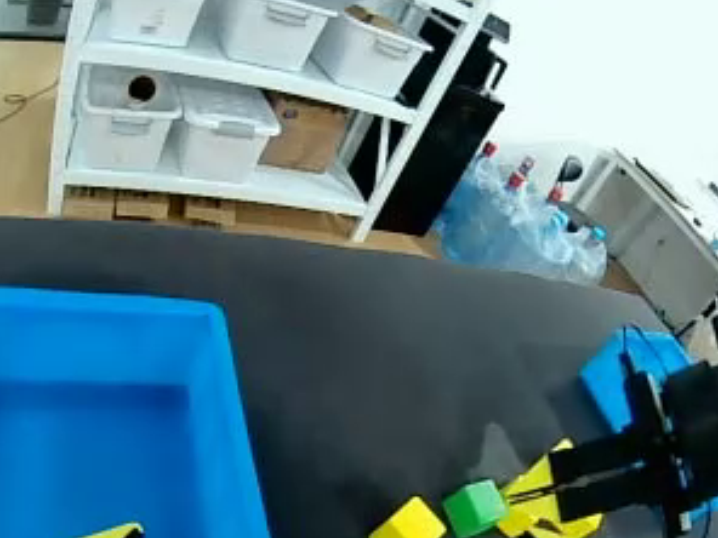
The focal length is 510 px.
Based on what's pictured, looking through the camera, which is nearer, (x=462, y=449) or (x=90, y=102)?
(x=462, y=449)

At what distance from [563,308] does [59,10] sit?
2790mm

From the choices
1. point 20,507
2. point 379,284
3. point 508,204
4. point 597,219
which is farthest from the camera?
point 597,219

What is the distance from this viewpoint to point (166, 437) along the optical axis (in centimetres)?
28.1

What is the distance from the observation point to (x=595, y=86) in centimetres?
226.7

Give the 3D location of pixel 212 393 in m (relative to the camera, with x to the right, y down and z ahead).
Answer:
(-0.080, 0.067, 0.264)

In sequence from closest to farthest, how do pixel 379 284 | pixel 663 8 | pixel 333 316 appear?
pixel 333 316
pixel 379 284
pixel 663 8

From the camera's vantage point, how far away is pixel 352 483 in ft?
1.041

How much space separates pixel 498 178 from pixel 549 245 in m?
0.381

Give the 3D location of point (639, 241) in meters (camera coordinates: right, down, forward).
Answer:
(1.699, -0.224, 2.782)

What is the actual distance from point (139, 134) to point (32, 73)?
1182 millimetres

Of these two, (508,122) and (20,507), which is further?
(508,122)

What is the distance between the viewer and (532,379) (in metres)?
0.501

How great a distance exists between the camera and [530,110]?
2.269m

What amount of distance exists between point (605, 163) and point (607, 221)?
42.5 cm

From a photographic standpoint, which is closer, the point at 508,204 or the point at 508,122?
the point at 508,204

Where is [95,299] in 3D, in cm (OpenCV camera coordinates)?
(-14.4, 1.3, 25.5)

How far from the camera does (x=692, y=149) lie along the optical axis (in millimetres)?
2687

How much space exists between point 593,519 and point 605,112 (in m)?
2.548

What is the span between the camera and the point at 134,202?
5.025 ft

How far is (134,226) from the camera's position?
410 millimetres

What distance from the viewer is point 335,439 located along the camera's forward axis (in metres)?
0.339

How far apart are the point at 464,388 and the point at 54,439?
13.19 inches
